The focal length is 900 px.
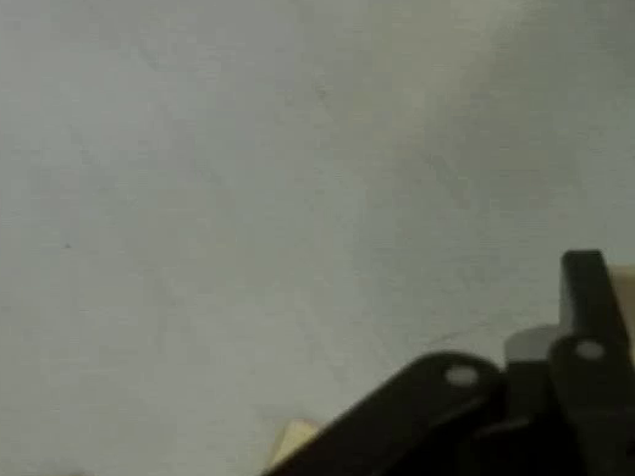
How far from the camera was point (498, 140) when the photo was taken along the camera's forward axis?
187 millimetres

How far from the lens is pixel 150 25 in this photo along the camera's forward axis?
0.189 meters

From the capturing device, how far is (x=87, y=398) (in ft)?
0.646

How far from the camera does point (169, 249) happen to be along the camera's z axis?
19.3cm

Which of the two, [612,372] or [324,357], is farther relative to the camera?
[324,357]

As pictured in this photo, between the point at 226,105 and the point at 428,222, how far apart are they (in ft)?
0.157

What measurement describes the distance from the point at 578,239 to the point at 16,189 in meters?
0.115

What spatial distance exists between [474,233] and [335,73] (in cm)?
4.4

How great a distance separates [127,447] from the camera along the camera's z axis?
0.648 feet

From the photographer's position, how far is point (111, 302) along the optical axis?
0.195 metres

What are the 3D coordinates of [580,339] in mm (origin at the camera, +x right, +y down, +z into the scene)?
(38, 15, 126)

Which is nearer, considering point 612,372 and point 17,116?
point 612,372

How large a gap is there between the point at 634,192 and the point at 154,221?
0.101m

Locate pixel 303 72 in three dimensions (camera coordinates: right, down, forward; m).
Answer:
(-0.003, -0.034, 0.188)

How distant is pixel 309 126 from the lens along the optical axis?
18.9 cm

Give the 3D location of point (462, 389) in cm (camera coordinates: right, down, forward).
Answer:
(1.9, 2.0, 11.6)

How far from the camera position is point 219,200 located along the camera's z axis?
0.192 metres

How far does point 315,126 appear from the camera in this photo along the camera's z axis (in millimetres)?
189

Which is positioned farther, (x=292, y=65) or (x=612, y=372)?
(x=292, y=65)
